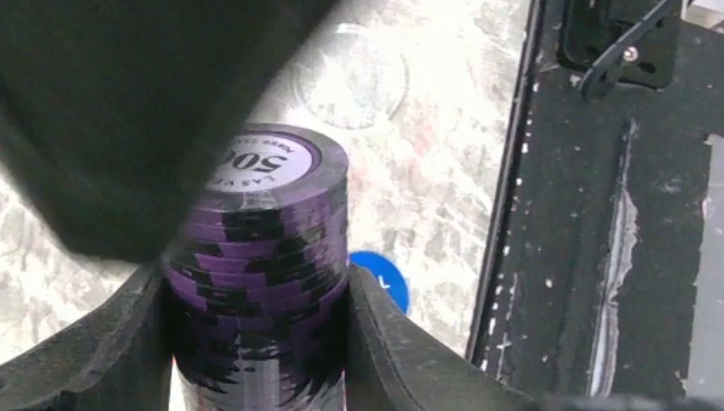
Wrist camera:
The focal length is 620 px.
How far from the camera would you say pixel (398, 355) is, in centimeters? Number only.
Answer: 9
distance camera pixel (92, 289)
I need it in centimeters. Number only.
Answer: 31
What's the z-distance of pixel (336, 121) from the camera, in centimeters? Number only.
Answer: 35
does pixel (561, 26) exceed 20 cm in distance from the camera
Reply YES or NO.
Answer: YES.
